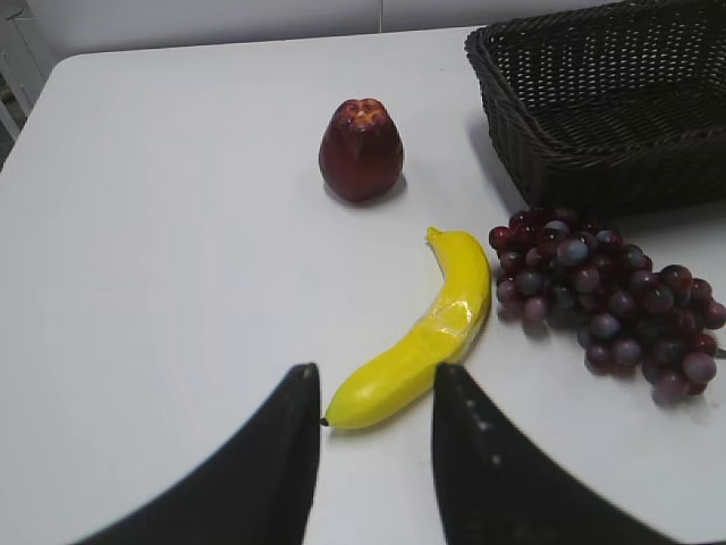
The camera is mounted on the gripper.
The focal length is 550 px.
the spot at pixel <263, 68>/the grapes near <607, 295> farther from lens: the spot at pixel <263, 68>
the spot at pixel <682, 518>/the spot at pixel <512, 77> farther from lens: the spot at pixel <512, 77>
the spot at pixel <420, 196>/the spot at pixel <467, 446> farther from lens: the spot at pixel <420, 196>
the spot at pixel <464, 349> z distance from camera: 15 inches
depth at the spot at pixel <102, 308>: 17 inches
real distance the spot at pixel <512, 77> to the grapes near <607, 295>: 10 inches
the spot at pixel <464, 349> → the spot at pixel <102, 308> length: 11 inches
